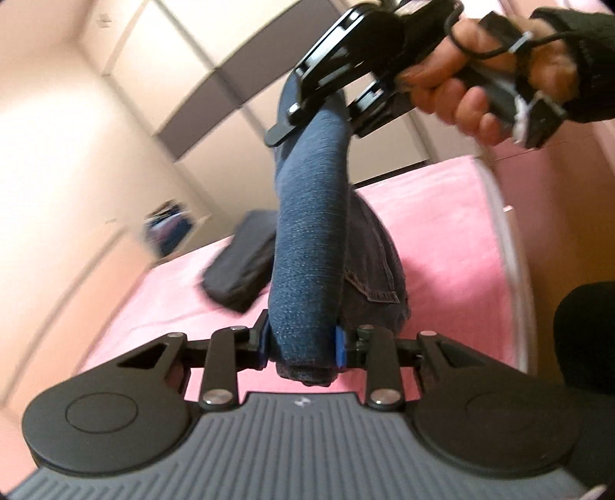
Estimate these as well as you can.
Give me the depth of the spot at pixel 480,89. Use inches.
=> 5.9
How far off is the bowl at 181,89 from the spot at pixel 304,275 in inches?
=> not visible
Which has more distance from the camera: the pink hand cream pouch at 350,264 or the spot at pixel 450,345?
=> pink hand cream pouch not visible
So which is further, the dark folded garment at 242,265 or the spot at pixel 324,247?
=> dark folded garment at 242,265
